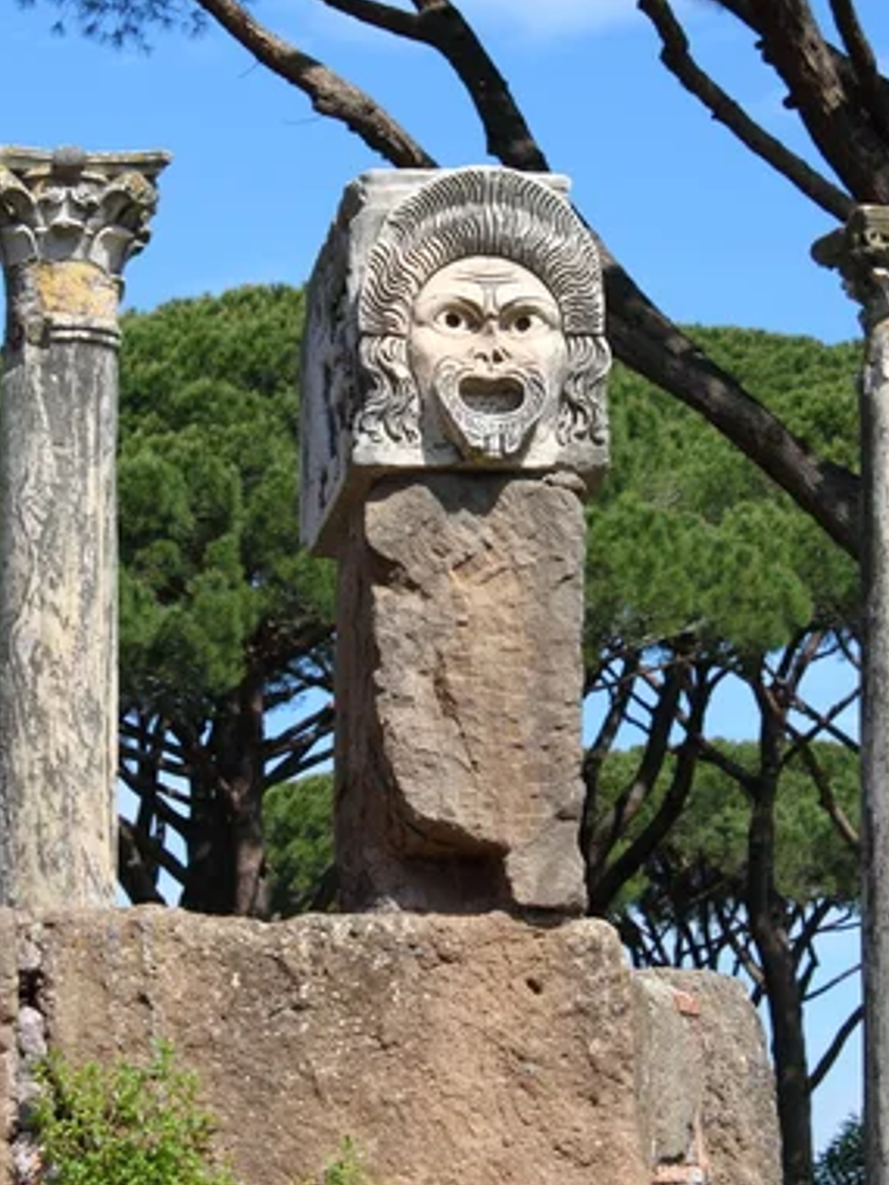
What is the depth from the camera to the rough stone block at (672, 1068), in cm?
647.3
